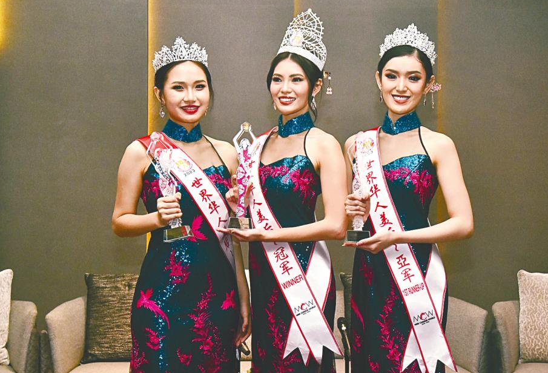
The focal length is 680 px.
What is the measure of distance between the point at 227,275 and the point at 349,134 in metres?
1.78

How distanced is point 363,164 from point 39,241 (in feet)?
7.66

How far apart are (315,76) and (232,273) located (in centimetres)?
73

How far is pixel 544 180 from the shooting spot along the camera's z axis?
150 inches

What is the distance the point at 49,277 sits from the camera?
3.88m

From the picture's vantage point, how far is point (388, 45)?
7.61 ft

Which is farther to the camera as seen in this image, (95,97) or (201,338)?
(95,97)

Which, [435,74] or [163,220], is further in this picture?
[435,74]

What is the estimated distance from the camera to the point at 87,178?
3.85 m

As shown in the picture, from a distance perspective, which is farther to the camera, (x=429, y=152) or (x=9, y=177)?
(x=9, y=177)

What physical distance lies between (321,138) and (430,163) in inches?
14.4

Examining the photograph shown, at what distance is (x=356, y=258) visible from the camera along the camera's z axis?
7.43 ft

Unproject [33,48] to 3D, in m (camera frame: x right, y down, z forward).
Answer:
(-1.35, -0.77, 3.83)

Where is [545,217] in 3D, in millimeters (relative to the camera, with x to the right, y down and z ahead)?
(1533, 176, 3824)

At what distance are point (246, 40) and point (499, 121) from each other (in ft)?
4.91

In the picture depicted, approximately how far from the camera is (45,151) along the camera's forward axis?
3843mm

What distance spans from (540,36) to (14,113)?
299 cm

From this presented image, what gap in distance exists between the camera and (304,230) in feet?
7.09

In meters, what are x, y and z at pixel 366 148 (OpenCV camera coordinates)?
(0.31, -0.13, 2.25)

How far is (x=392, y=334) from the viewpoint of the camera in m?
2.13

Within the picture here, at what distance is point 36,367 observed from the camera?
129 inches
